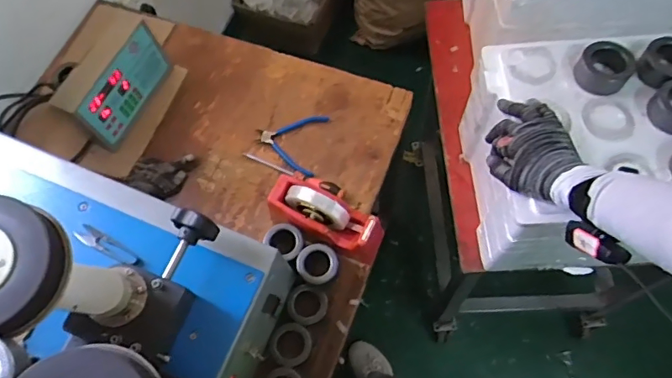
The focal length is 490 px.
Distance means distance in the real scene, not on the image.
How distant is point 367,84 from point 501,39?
0.323 m

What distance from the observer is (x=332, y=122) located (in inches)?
39.21

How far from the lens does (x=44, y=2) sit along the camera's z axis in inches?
42.18

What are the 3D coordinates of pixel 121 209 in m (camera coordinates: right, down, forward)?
(-0.313, 0.030, 0.718)

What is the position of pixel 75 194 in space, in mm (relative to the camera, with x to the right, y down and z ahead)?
(-383, 8, 723)

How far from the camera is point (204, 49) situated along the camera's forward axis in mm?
1098

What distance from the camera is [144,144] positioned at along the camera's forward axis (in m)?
1.004

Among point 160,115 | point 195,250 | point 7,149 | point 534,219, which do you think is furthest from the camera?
point 160,115

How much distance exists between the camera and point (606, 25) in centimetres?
72.7

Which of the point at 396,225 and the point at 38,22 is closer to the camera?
the point at 38,22

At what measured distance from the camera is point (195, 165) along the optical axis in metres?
0.975

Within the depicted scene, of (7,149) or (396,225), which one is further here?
(396,225)

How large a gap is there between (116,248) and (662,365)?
1411mm

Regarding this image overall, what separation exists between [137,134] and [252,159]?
0.836 ft

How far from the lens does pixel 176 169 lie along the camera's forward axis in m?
0.967

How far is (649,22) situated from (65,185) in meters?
0.898

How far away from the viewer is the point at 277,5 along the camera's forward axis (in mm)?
1735

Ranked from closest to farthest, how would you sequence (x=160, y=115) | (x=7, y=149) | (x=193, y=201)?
1. (x=7, y=149)
2. (x=193, y=201)
3. (x=160, y=115)

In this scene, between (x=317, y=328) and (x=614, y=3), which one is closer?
(x=614, y=3)

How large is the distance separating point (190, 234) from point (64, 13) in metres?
0.791

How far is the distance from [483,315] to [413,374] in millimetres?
320

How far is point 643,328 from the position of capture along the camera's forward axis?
132.8 centimetres

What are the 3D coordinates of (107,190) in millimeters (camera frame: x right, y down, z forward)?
(-340, 2, 731)
